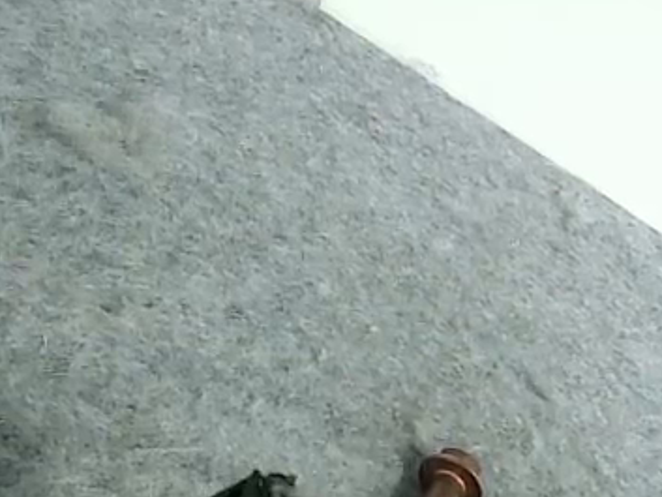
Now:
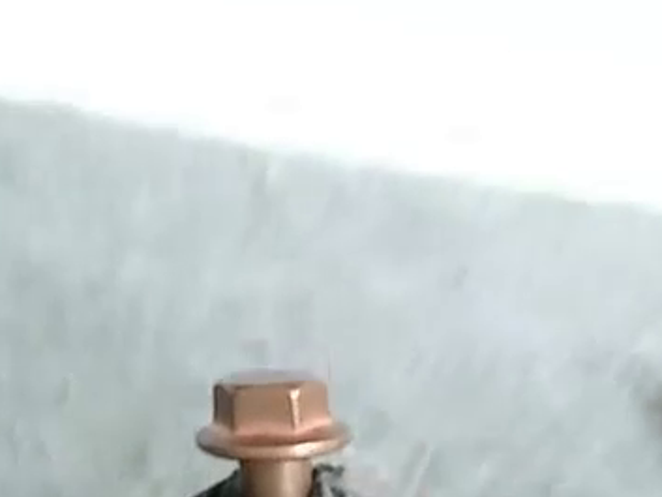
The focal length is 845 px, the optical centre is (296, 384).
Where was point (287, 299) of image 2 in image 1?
[562, 335]
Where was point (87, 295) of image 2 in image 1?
[401, 254]
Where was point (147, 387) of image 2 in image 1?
[430, 360]
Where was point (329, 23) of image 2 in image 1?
out of view
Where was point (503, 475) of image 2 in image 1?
out of view
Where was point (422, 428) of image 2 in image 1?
out of view
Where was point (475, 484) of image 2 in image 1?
out of view
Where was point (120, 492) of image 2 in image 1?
[388, 442]
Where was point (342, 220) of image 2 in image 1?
[626, 283]
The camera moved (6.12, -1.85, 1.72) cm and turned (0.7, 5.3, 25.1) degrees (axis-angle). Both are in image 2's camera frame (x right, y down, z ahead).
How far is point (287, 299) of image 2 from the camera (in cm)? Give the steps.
Match in image 1: (562, 335)
Lens distortion: small
Corrected for the turn = (562, 335) rotated by (-0.7, -5.3, -25.1) degrees = (438, 257)
Shift in x = 438 - 287 = 151 px
Pixels from centre = 438 - 296 = 142 px
Depth = (focal length * move right - pixels from centre * move ahead) / shift = (845 * 6.12 - 142 * 1.72) / 151 = (5171.4 - 244.24) / 151 = 4927.16 / 151 = 32.6 cm
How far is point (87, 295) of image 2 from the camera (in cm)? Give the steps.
Match in image 1: (401, 254)
Lens distortion: small
Corrected for the turn = (401, 254) rotated by (-0.7, -5.3, -25.1) degrees = (262, 249)
Shift in x = 262 - 87 = 175 px
Pixels from centre = 262 - 296 = -34 px
Depth = (focal length * move right - pixels from centre * move ahead) / shift = (845 * 6.12 - (-34) * 1.72) / 175 = (5171.4 - (-58.48)) / 175 = 5229.88 / 175 = 29.9 cm
